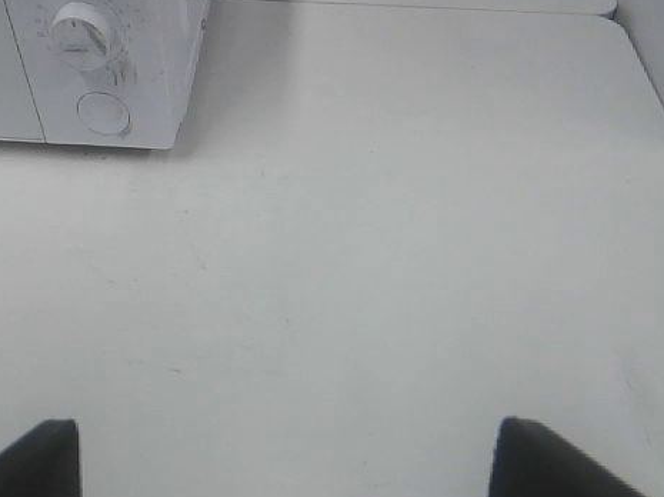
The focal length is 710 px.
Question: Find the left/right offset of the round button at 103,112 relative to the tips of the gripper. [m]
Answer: left by 0.119

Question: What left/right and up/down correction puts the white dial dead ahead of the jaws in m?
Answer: left by 0.114, up by 0.063

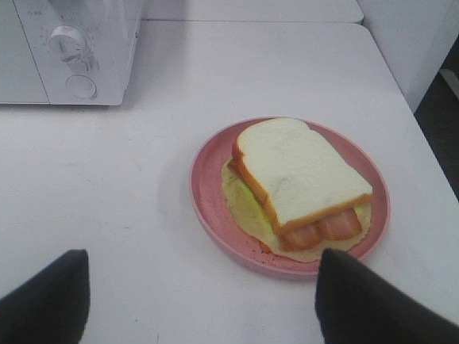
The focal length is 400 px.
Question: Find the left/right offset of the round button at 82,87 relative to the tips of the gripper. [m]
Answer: left by 0.144

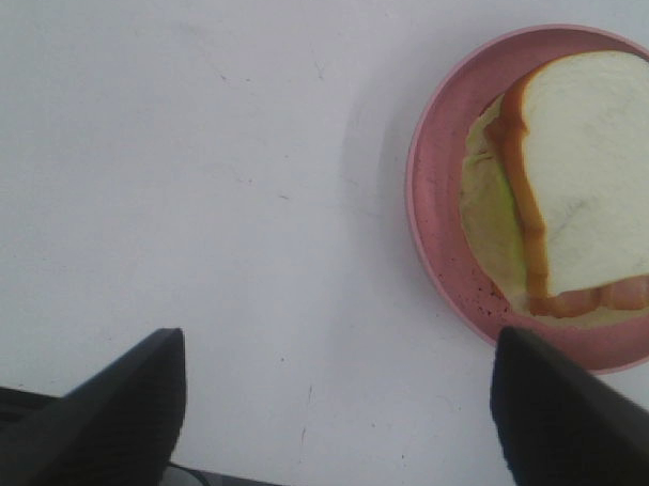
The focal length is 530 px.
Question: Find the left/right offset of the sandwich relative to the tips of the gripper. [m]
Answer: right by 0.132

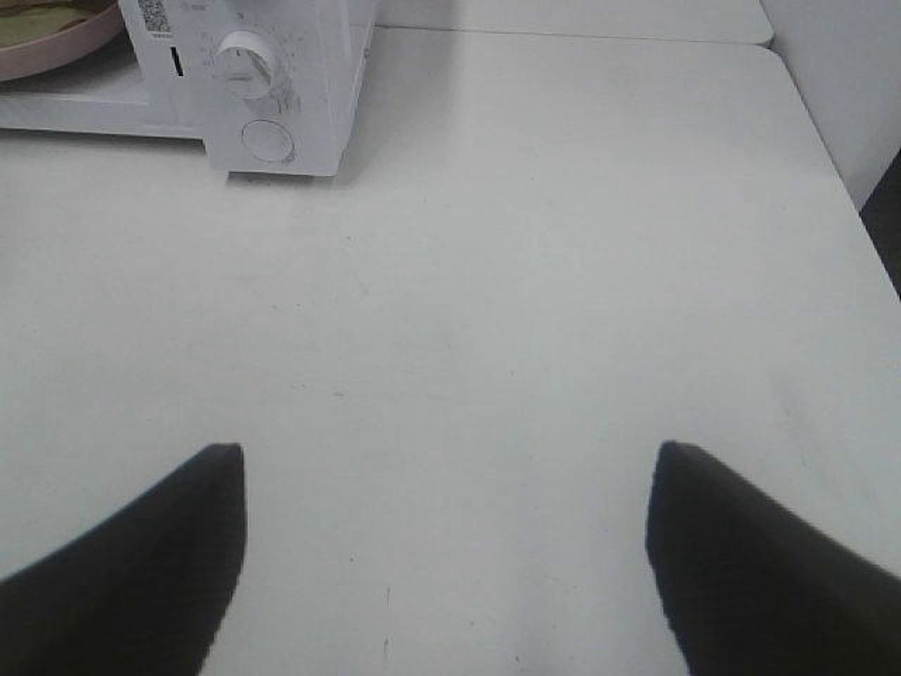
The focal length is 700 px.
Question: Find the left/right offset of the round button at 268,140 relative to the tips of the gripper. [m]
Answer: left by 0.119

